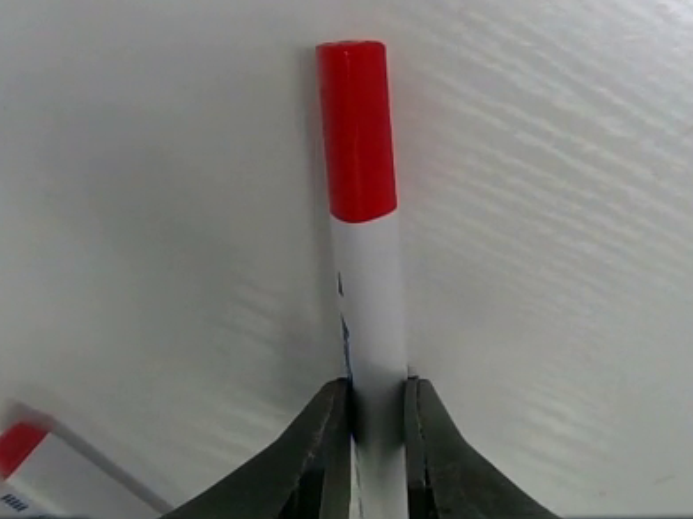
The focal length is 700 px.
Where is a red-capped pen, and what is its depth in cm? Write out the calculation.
Position in the image: (371, 293)
Endpoints: (342, 323), (404, 318)
Size in pixels = sqrt((404 - 342)^2 + (323 - 318)^2) = 62 px
Real size ≈ 1.3 cm
Distance from the camera = focal length * real size / size in pixels = 700 * 1.3 / 62 = 14.7 cm
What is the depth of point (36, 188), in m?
0.14
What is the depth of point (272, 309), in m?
0.15
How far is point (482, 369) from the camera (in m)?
0.15
